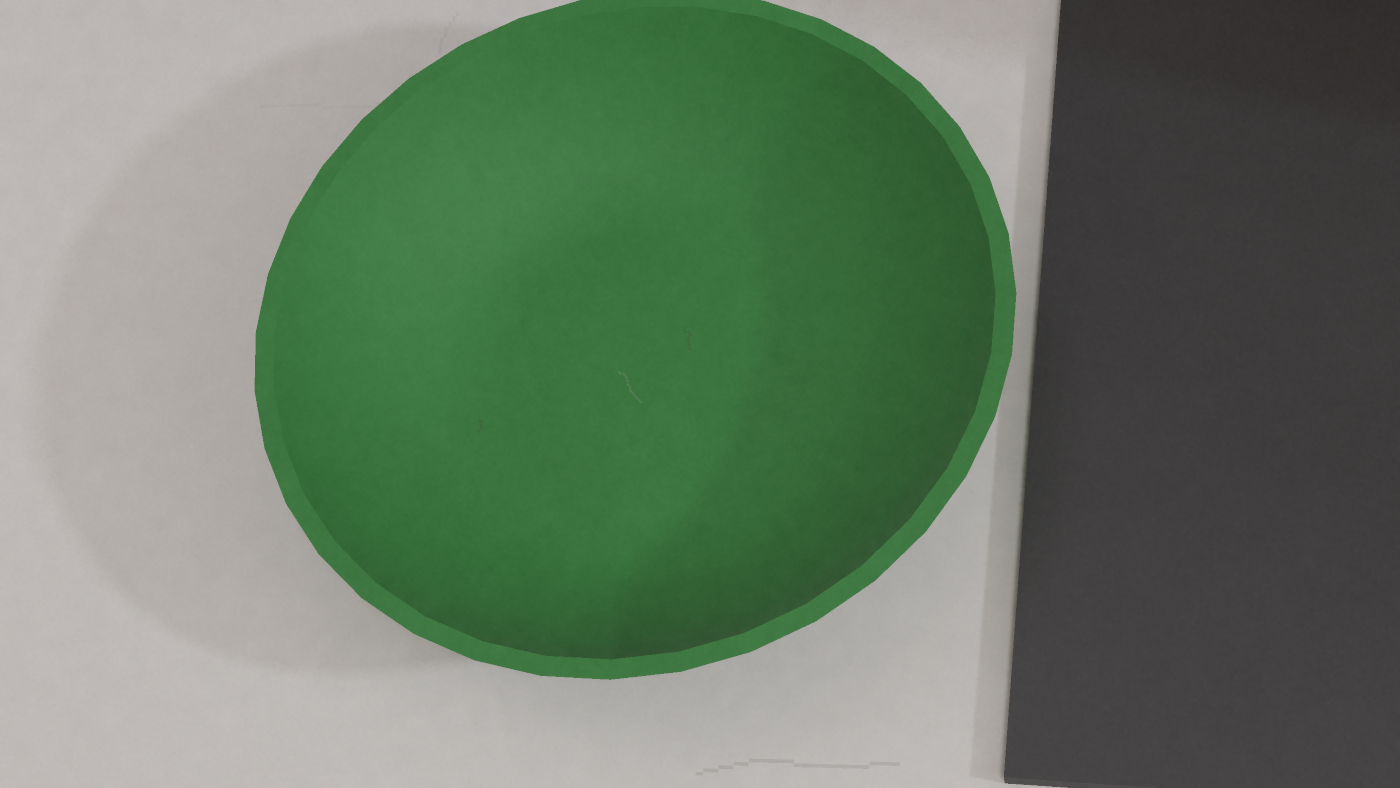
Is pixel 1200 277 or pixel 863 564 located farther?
pixel 1200 277

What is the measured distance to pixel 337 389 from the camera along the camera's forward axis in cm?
39.5

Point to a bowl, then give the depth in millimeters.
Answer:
(634, 335), 403 millimeters

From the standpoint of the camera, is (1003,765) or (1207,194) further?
(1207,194)

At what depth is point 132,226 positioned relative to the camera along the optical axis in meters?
0.43

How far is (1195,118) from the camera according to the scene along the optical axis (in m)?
0.41

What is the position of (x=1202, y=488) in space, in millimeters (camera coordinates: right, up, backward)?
(74, -14, -378)

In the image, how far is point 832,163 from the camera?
0.40 meters

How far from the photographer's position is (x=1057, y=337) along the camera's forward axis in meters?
0.39

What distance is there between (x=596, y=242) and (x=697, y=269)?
18 mm

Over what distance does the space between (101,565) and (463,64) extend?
9.8 cm

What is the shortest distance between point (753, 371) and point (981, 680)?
0.06 meters

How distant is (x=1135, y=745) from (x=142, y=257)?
0.18 metres

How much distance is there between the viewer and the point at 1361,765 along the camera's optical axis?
1.169ft

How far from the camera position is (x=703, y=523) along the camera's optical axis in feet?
1.27

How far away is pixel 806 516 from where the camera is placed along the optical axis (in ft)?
1.26

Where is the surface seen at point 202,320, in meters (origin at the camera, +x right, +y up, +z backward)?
(-0.082, 0.012, -0.422)

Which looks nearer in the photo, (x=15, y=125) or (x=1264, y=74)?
(x=1264, y=74)
